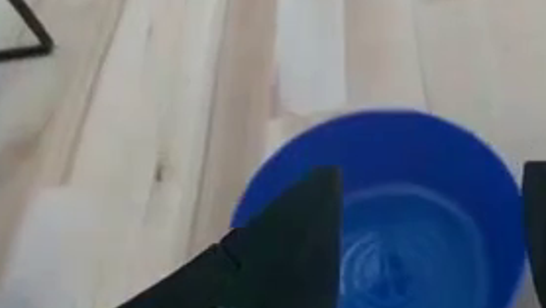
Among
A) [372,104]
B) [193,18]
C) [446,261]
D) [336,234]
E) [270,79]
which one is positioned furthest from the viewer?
[193,18]

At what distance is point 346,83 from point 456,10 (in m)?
0.085

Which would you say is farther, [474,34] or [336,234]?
[474,34]

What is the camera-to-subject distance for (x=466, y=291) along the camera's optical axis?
27.5cm

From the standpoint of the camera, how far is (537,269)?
0.310 feet

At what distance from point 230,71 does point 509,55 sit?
168mm

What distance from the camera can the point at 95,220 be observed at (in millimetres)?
359

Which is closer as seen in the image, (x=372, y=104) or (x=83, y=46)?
(x=372, y=104)

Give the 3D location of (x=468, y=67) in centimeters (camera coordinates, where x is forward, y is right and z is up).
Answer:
(34.7, 11.1, 4.9)

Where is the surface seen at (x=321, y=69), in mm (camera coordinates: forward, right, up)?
(377, 29, 51)

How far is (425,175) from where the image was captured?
0.299 meters

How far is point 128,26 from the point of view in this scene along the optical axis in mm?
449

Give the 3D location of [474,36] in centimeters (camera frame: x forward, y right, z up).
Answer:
(35.9, 11.9, 6.9)

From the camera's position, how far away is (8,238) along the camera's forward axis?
369 millimetres

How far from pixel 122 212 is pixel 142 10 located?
0.165 m

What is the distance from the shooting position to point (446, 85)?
344 mm

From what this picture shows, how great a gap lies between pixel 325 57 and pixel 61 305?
7.48 inches

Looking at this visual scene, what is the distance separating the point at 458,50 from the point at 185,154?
0.166 m

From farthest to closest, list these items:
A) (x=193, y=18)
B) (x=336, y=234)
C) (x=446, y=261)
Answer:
(x=193, y=18), (x=446, y=261), (x=336, y=234)

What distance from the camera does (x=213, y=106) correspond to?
1.259 ft

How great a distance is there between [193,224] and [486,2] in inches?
8.48

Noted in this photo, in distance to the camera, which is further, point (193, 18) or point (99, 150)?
point (193, 18)

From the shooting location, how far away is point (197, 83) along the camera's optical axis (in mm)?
399
